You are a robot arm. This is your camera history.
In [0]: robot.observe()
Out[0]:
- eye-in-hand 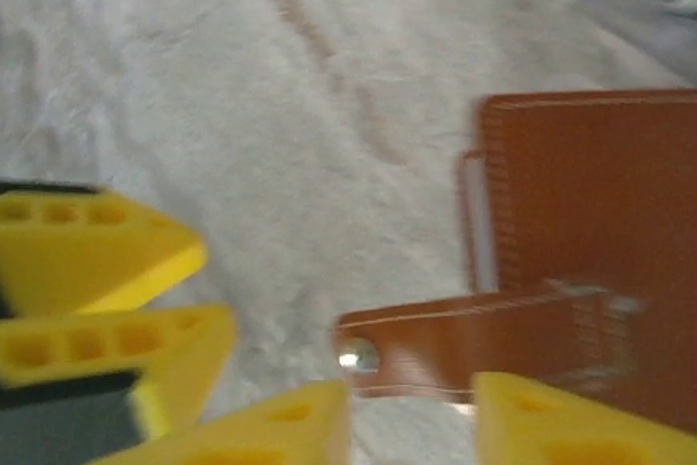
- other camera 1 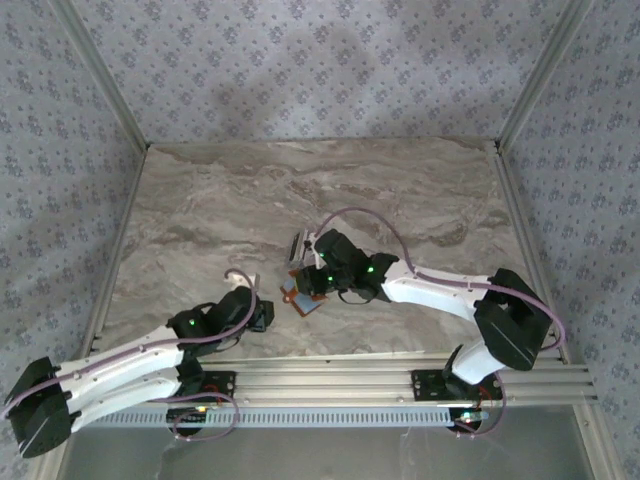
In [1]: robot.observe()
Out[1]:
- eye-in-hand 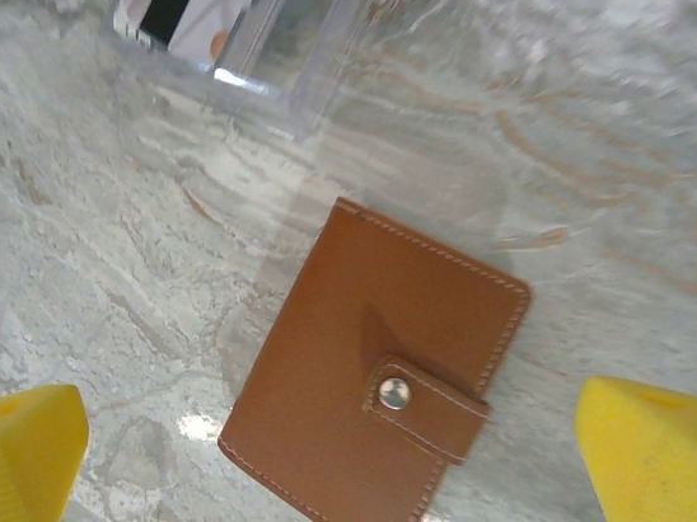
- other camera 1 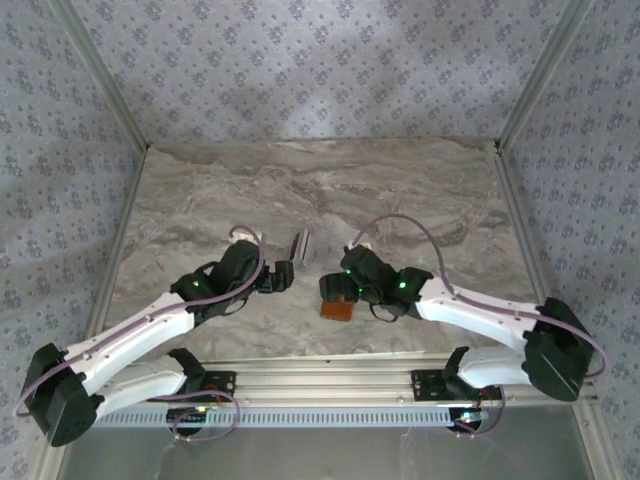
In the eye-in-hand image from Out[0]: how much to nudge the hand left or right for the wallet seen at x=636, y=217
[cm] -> right: 5.1
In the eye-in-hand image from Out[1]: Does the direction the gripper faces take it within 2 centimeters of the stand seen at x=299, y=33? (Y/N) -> N
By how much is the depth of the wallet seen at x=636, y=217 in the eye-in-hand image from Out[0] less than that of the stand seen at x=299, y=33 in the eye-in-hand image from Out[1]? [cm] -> 7.8
